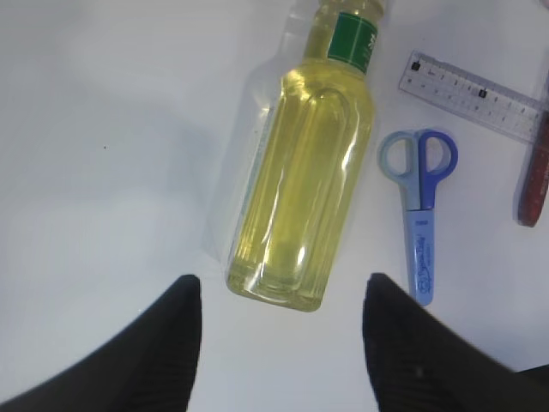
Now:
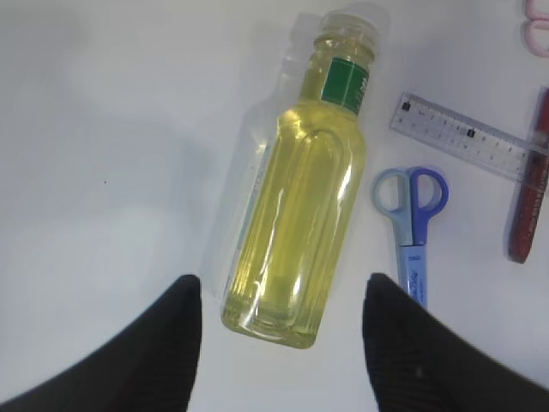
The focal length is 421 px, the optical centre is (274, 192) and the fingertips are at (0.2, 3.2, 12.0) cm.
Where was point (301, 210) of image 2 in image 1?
[306, 174]
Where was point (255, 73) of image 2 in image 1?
[257, 32]
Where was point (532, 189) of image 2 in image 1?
[544, 151]
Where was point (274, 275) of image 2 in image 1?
[279, 240]
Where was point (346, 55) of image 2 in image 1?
[353, 9]
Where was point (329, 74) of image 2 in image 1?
[336, 30]
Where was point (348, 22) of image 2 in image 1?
out of view
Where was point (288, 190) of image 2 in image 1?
[293, 153]
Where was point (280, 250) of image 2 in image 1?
[285, 215]
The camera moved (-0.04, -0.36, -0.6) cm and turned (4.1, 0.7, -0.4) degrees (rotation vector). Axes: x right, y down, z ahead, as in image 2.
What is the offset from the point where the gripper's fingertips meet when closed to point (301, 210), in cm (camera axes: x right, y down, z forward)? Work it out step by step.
In image 1: (306, 174)
Lens distortion: small
Corrected for the turn = (306, 174) rotated by (-4.1, -0.7, 0.4) degrees = (301, 204)
Disparity in y = 204 − 210 = -6 px, too small to triangulate
Depth by eye ≈ 24.5 cm
Right of the camera = (x − centre x) × depth / focal length = (301 − 274) × 24.5 / 421 = 1.6 cm
Down from the camera = (y − centre y) × depth / focal length = (210 − 192) × 24.5 / 421 = 1.0 cm
Offset = (right, down, depth) − fingertips = (1.6, 1.0, 24.5) − (0.2, 3.2, 12.0) = (1.4, -2.2, 12.5) cm
Between the fingers? no
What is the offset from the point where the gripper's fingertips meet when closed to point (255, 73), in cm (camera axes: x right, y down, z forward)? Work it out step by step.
In image 1: (257, 32)
Lens distortion: small
Corrected for the turn = (257, 32) rotated by (-4.1, -0.7, 0.4) degrees = (253, 65)
Disparity in y = 65 − 73 = -8 px, too small to triangulate
Depth by eye ≈ 30.1 cm
Right of the camera = (x − centre x) × depth / focal length = (255 − 274) × 30.1 / 421 = -1.4 cm
Down from the camera = (y − centre y) × depth / focal length = (73 − 192) × 30.1 / 421 = -8.5 cm
Offset = (right, down, depth) − fingertips = (-1.4, -8.5, 30.1) − (0.2, 3.2, 12.0) = (-1.6, -11.7, 18.1) cm
Between the fingers? no
